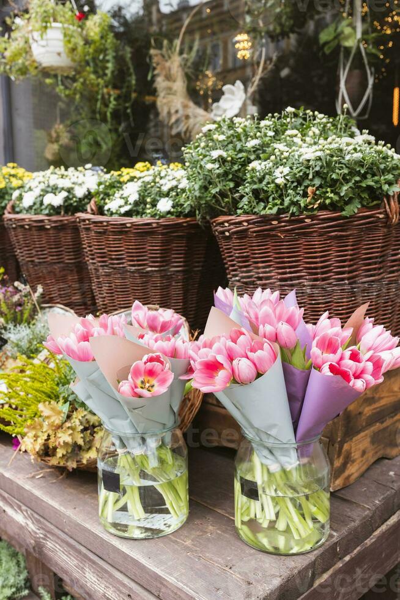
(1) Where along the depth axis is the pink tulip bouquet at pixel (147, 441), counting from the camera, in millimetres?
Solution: Estimated at 1425 mm.
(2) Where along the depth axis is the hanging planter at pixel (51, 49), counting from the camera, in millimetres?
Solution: Estimated at 3299 mm.
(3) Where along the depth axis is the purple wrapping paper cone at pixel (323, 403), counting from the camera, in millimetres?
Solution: Estimated at 1283 mm.
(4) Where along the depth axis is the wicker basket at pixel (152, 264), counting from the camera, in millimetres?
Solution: Estimated at 1998 mm.
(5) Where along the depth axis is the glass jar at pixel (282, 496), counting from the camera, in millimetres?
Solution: Estimated at 1343 mm.
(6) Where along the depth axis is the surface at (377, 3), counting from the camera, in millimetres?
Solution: Estimated at 3104 mm.
